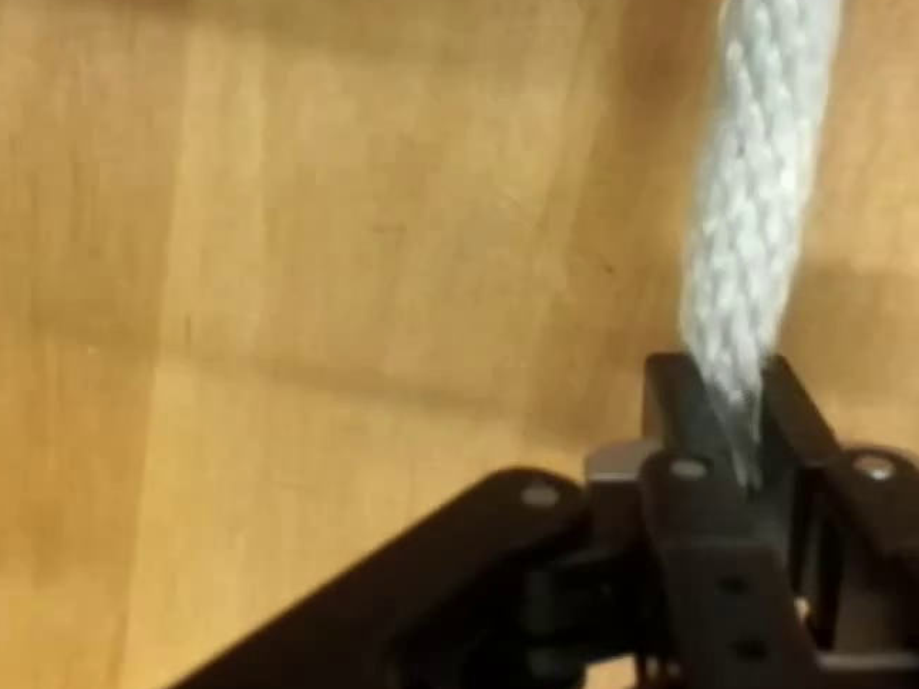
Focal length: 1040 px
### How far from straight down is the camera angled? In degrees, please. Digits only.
22

